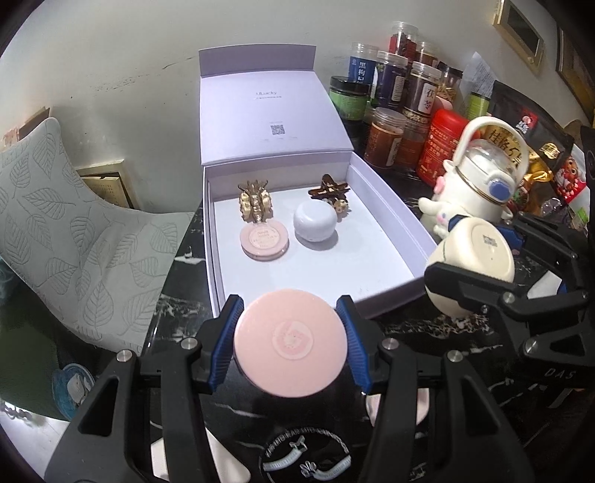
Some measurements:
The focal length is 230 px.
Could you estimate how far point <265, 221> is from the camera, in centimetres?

28.8

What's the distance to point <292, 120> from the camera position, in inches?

12.4

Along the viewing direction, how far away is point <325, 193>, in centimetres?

28.5

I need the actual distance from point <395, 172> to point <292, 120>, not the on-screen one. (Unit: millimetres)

232

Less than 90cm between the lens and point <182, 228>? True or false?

True.

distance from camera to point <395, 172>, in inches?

16.1

